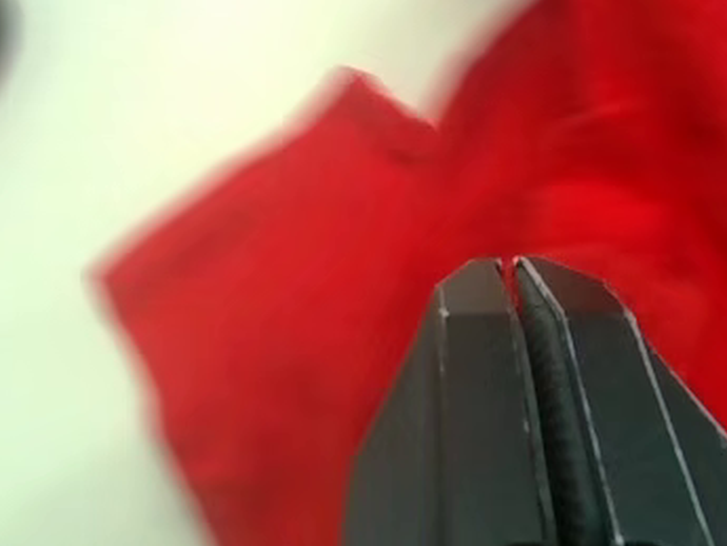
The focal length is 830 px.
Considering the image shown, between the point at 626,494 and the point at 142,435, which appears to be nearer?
the point at 626,494

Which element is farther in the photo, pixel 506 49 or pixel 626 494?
pixel 506 49

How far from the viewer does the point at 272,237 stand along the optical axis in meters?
0.27

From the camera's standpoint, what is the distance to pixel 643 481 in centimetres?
6.1

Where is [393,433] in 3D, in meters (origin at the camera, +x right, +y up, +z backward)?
(0.003, -0.013, -0.071)

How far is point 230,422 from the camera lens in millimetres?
239

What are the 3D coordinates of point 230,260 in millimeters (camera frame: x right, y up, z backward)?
(-43, 5, -276)

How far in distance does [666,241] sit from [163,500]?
16.3 cm

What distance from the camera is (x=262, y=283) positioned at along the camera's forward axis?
0.26 metres

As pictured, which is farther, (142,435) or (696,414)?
(142,435)

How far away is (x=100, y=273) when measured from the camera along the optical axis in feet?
1.06

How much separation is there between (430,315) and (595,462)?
0.89 inches

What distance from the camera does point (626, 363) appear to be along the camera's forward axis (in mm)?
70

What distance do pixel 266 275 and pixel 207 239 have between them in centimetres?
3.3

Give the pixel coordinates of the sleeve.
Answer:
(272, 325)

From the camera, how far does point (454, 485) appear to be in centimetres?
6.1

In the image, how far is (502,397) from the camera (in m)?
0.07
